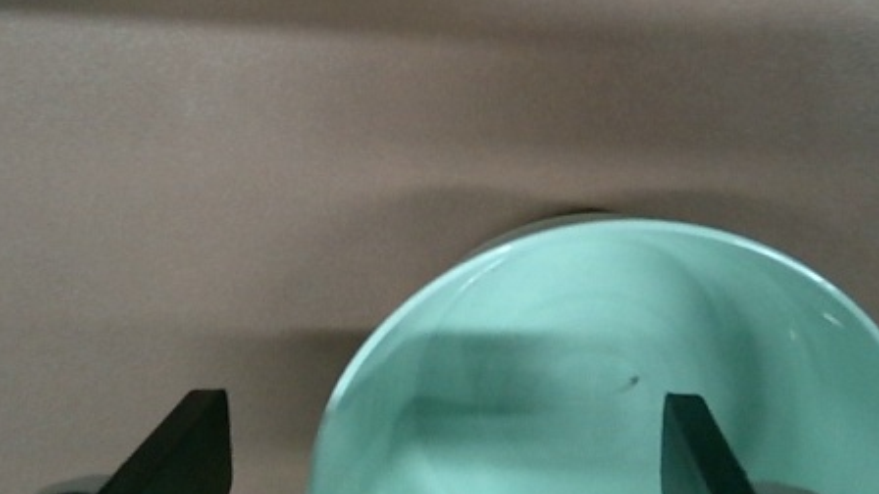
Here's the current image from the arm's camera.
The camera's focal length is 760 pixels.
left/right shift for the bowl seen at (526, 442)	18 mm to the right
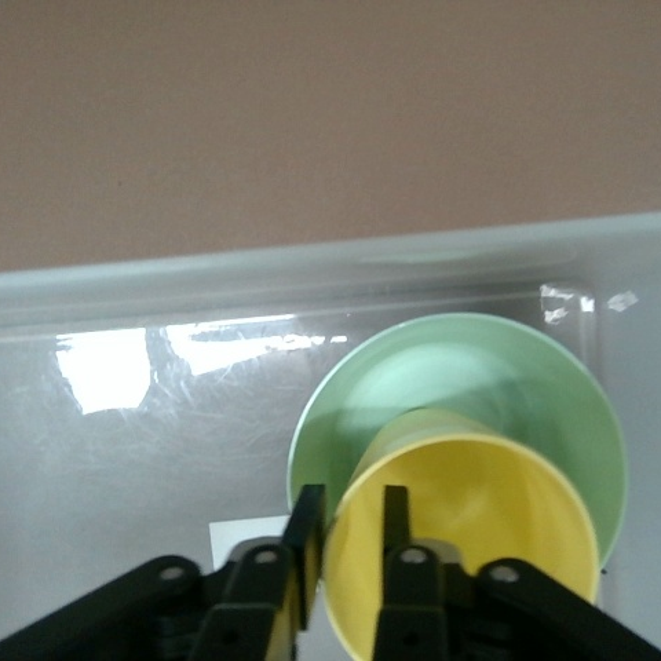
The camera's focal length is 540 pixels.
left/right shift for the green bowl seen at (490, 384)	54 mm to the right
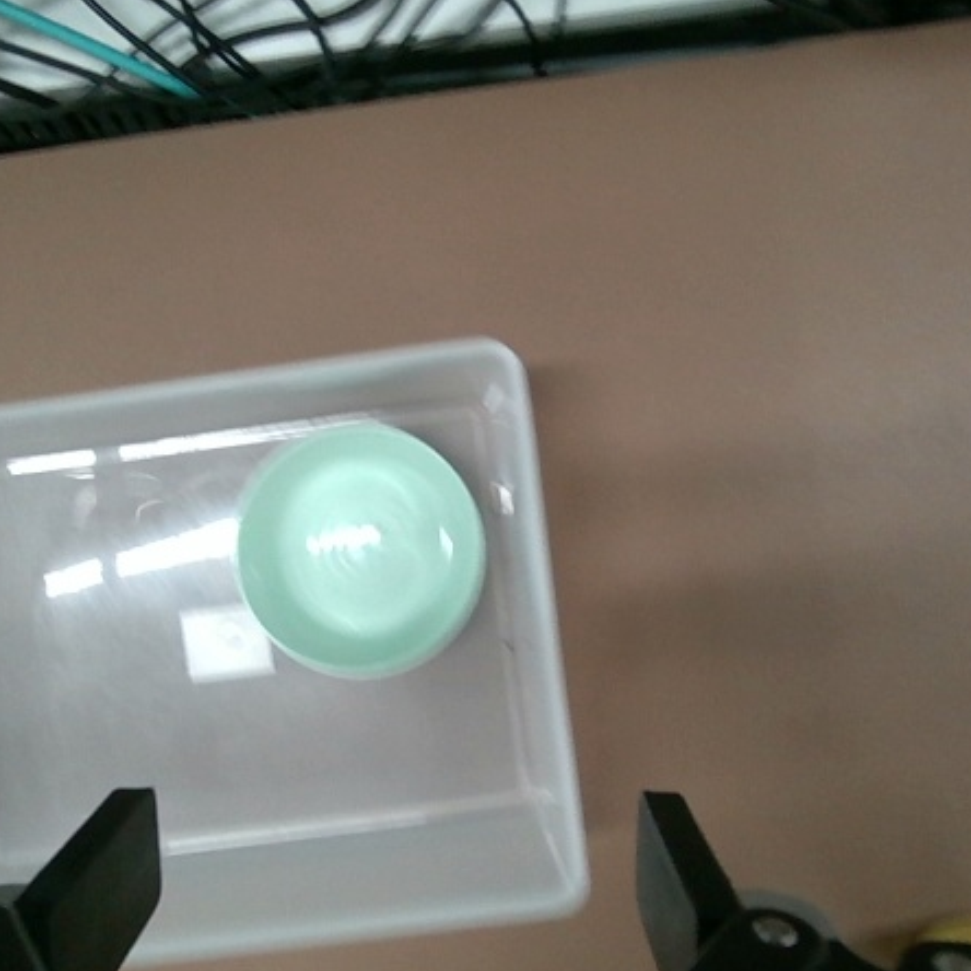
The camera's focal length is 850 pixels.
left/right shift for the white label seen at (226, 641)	108 mm to the left
